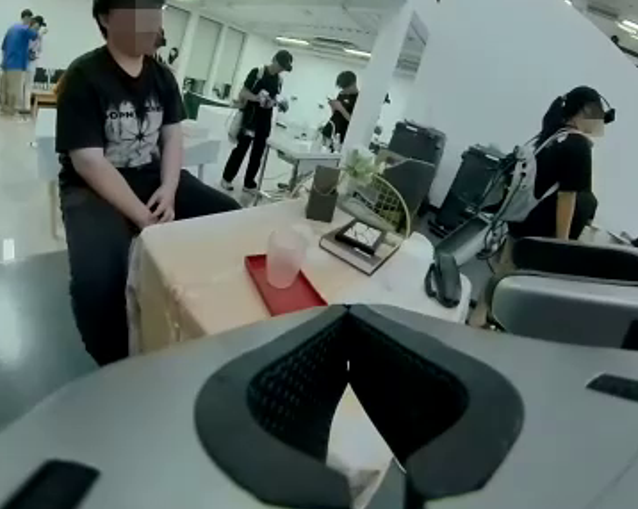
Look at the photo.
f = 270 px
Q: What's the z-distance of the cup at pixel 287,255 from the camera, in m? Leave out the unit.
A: 0.50
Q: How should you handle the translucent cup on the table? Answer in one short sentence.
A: Grip it gently around its sides and keep it upright.
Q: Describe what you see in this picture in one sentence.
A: A small table holding a translucent cup on a red tray, a plant and other items stands in a bright room, with a person in a black T-shirt seated beside it and several other people further back.
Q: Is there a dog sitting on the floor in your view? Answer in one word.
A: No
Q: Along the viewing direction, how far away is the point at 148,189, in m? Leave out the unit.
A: 0.84
